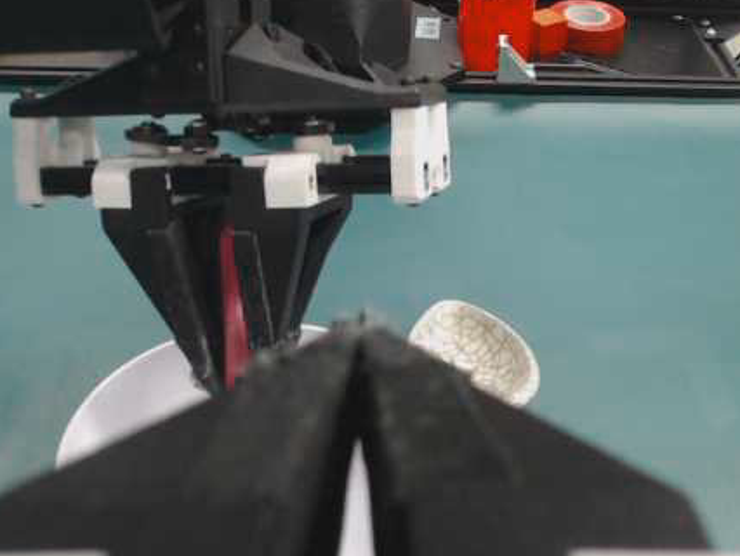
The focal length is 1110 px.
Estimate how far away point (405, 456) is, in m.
0.076
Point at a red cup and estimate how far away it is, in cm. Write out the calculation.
Pixel: (499, 13)
Edge pixels: (459, 17), (532, 17)
Apparent size = 532 − 459 = 73 px
Physical size ≈ 5.4 cm
Distance from the camera = focal length × physical size ÷ apparent size = 1110 × 5.4 ÷ 73 = 82.1 cm
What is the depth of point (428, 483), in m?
0.069
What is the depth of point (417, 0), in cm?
90.4
